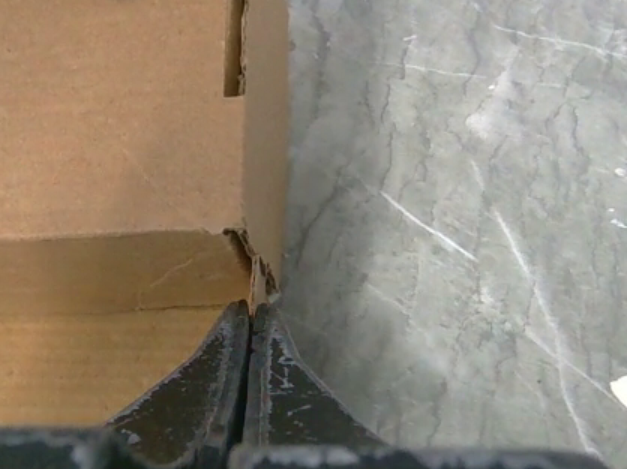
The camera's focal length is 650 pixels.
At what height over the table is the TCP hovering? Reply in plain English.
I'd estimate 24 mm.

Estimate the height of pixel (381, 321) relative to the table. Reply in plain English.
Its height is 0 mm.

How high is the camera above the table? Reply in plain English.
The camera is at 169 mm.

